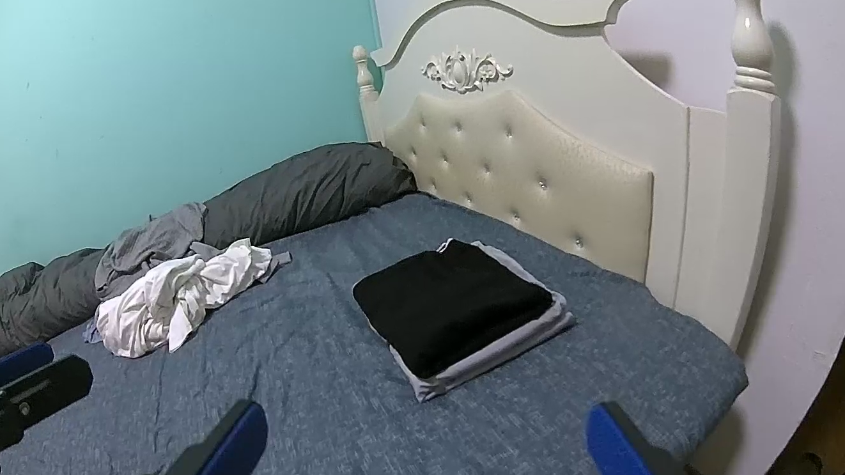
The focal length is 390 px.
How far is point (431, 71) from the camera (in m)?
0.96
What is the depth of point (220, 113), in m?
1.23
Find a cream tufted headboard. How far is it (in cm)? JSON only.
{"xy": [508, 104], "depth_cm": 74.7}
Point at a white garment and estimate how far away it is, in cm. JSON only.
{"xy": [163, 306], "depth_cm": 78.2}
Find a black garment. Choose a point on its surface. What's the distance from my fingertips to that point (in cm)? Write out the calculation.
Where the fingertips would meet: at (429, 402), depth ≈ 12.9 cm
Black garment: at (436, 306), depth ≈ 57.6 cm
Ahead = object depth − fingertip depth = 57.6 − 12.9 = 44.7 cm
Right of the fingertips ≈ 1.5 cm
Down from the fingertips ≈ -1.9 cm
Straight-line distance = √(ahead² + right² + down²) = √(44.7² + 1.5² + (-1.9)²) = 44.8 cm
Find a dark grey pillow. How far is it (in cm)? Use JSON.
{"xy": [333, 182], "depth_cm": 118.3}
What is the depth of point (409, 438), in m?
0.48
